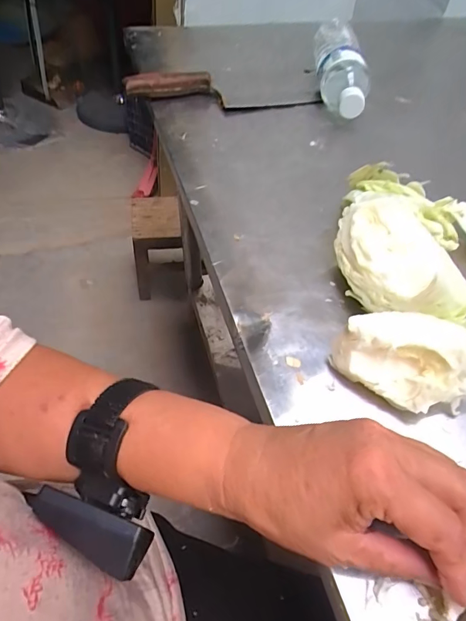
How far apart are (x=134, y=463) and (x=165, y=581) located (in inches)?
9.13

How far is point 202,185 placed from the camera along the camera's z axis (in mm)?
448

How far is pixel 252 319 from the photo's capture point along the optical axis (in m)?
0.332

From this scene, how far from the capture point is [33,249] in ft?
4.648

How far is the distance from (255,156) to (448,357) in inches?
13.07

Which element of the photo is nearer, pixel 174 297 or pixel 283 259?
pixel 283 259

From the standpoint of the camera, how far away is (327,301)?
34.3 cm

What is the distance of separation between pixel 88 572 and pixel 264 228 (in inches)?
12.04

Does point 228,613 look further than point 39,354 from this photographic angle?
Yes

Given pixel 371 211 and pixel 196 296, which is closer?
pixel 371 211

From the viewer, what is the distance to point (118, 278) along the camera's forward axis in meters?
1.409

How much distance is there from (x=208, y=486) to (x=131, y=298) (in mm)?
1218

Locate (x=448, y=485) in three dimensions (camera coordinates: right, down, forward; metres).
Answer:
(0.101, 0.082, 0.194)

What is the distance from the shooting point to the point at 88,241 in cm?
152.3

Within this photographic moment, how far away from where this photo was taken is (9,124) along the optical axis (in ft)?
6.232

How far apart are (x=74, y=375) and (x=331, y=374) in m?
0.176

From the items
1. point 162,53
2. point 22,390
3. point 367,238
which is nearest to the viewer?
point 22,390

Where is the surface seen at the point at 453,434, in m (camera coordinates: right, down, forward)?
(0.148, 0.083, 0.277)

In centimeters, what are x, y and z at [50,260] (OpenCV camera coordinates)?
(-62.8, -17.2, 141.7)

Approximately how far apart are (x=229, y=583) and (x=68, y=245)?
132.9cm

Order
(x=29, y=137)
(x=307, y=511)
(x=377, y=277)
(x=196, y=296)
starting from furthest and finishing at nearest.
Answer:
(x=29, y=137)
(x=196, y=296)
(x=377, y=277)
(x=307, y=511)

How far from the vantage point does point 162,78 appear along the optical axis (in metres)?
0.570

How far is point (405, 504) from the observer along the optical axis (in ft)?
0.601
